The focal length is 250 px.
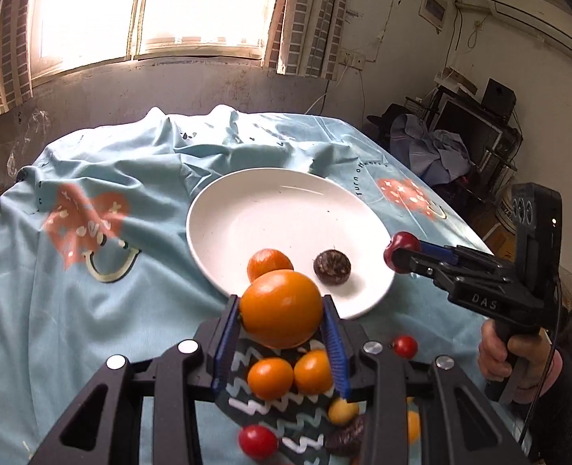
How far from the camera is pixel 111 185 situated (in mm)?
262

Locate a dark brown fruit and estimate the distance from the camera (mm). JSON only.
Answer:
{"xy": [332, 265], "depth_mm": 263}

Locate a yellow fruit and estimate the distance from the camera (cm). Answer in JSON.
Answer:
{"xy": [343, 411], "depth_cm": 15.9}

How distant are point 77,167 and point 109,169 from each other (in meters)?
0.09

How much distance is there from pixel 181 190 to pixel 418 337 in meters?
0.36

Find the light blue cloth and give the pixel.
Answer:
(58,305)

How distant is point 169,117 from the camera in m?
0.45

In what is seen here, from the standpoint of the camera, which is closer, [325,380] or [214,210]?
[325,380]

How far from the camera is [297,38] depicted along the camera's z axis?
2.270 ft

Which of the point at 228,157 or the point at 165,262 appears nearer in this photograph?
the point at 165,262

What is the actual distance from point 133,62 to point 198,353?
106.5cm

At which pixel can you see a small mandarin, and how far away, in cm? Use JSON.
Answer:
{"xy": [270, 262], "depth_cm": 22.0}

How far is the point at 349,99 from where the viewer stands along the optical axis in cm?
116.8

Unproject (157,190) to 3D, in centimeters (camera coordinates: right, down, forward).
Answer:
(-17.9, -5.9, 30.7)

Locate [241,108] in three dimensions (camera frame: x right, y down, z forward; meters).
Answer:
(-0.198, -0.566, 1.019)

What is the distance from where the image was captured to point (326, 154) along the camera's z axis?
46.9 cm

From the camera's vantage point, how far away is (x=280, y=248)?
29.4 cm

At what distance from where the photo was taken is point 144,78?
2.358 feet

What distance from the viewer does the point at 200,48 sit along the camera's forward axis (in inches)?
28.73

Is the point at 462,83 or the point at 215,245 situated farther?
the point at 462,83

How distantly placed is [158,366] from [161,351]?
151 mm

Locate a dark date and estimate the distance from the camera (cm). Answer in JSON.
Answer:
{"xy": [346, 437], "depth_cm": 13.2}
